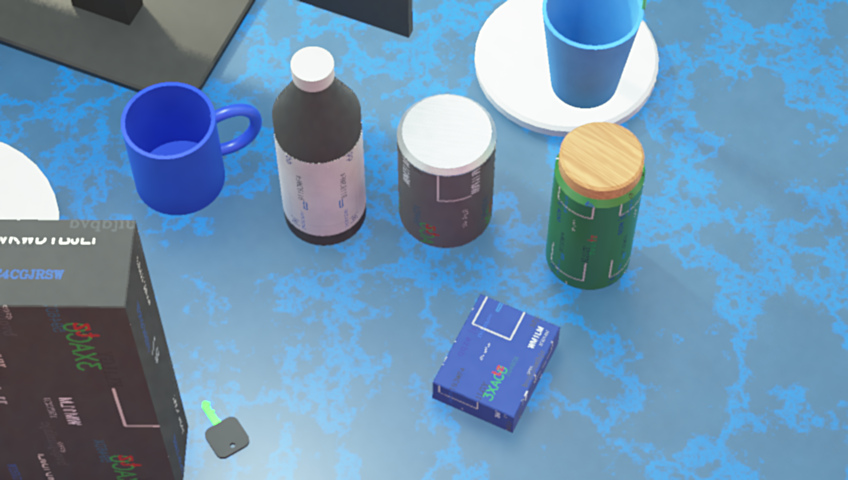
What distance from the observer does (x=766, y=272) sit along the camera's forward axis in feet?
4.571

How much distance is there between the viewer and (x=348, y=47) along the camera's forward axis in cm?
151.0

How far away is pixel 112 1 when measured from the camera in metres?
1.490

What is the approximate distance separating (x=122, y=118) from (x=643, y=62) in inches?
16.92

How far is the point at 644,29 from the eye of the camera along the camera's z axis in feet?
4.927

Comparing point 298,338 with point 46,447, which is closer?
point 46,447

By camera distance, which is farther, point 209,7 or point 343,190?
point 209,7

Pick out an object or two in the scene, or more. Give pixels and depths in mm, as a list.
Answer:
- can (446, 170): 1313 mm
- mug (176, 131): 1443 mm

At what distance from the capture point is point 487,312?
4.409ft

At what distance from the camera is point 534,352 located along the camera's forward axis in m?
1.326

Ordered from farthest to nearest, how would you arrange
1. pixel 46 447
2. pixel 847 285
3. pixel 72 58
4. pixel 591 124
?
pixel 72 58, pixel 847 285, pixel 591 124, pixel 46 447

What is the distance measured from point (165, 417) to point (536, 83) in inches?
17.64

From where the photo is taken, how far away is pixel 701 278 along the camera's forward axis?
139.0 cm

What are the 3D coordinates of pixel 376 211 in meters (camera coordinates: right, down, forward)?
(-0.038, -0.023, 1.423)

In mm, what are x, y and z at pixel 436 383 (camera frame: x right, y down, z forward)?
(9, 105, 1313)

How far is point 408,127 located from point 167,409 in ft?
0.919

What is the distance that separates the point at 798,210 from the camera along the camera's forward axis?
142.3cm

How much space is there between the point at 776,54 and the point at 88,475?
2.192ft
